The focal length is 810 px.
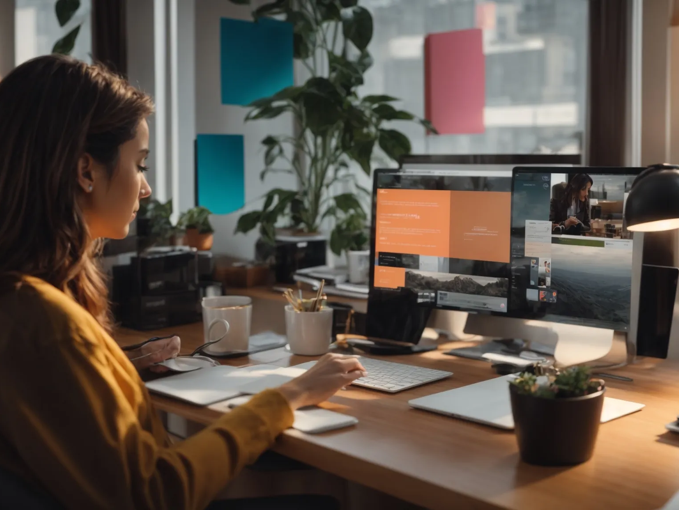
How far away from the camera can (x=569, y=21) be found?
2.33 m

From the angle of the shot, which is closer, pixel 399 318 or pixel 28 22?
pixel 399 318

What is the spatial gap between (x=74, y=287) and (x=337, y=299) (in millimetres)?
1004

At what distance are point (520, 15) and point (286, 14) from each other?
786mm

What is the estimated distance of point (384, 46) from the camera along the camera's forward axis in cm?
291

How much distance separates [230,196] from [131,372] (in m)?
1.93

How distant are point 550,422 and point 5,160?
82 centimetres

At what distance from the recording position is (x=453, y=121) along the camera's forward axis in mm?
2648

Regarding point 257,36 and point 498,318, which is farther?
point 257,36

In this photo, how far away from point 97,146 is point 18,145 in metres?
0.11

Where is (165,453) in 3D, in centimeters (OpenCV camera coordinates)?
(-23, 26, 108)

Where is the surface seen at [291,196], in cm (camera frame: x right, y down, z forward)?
(-16, -19, 267)

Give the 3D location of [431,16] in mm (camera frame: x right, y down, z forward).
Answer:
(308, -795, 2711)

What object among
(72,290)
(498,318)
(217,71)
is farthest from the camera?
(217,71)

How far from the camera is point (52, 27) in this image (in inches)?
115

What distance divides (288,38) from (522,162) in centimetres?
137

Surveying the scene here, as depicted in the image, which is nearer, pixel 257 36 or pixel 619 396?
pixel 619 396

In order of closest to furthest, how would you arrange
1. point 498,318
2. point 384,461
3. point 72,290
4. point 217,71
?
1. point 384,461
2. point 72,290
3. point 498,318
4. point 217,71

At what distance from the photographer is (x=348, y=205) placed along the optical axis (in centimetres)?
266

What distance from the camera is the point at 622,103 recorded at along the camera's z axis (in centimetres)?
199

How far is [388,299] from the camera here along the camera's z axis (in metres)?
1.92

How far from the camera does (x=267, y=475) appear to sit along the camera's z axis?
2005mm

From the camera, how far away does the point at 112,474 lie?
990 mm
